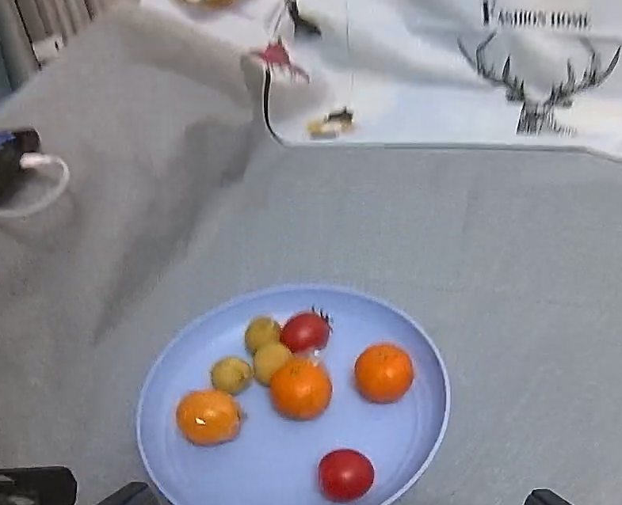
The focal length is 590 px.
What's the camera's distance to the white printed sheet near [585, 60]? 0.62m
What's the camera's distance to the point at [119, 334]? 0.43m
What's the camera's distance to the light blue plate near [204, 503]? 0.33m
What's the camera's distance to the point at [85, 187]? 0.43m
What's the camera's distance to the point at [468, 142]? 0.62m
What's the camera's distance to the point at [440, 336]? 0.42m
